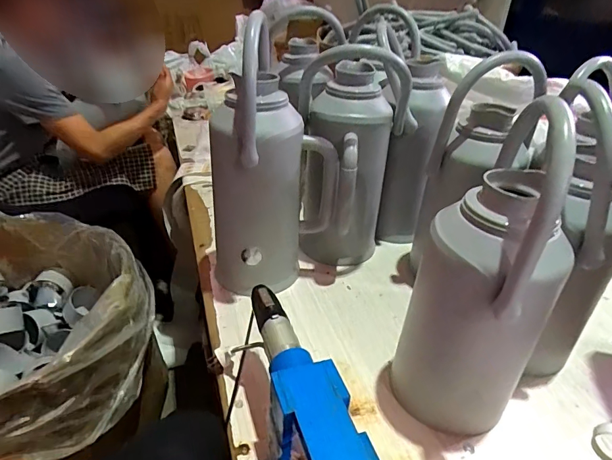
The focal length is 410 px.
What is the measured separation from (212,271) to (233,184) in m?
0.23

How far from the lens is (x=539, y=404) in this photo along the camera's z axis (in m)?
0.63

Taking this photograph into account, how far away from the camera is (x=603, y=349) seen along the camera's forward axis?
0.72 meters

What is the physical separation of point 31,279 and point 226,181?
0.88 metres

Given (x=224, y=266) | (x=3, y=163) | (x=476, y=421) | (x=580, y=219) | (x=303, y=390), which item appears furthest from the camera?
(x=3, y=163)

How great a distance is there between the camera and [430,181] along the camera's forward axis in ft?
2.51

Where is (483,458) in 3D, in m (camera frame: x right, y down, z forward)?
(0.237, 0.304, 0.554)

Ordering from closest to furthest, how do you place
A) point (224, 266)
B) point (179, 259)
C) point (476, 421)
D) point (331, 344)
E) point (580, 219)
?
point (580, 219) < point (476, 421) < point (331, 344) < point (224, 266) < point (179, 259)

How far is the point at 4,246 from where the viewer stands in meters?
1.14

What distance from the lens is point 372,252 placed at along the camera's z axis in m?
0.93

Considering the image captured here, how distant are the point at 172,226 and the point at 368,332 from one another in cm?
80.0

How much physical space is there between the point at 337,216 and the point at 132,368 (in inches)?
22.66

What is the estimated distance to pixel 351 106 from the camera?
72.5cm

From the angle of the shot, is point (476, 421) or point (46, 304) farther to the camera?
point (46, 304)

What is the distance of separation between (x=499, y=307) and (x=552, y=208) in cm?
11.5

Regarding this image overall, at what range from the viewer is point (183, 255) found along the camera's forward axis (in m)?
1.41

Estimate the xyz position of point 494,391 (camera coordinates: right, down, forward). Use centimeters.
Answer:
(24.3, 20.7, 53.5)

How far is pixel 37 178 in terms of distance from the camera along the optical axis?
1.15 metres

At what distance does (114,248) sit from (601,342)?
1.07 metres

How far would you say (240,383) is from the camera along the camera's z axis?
24.13 inches

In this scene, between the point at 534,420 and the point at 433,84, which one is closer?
the point at 534,420

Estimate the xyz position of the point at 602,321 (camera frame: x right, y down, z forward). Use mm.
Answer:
(548, 168, 766)

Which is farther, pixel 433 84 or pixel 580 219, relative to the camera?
pixel 433 84
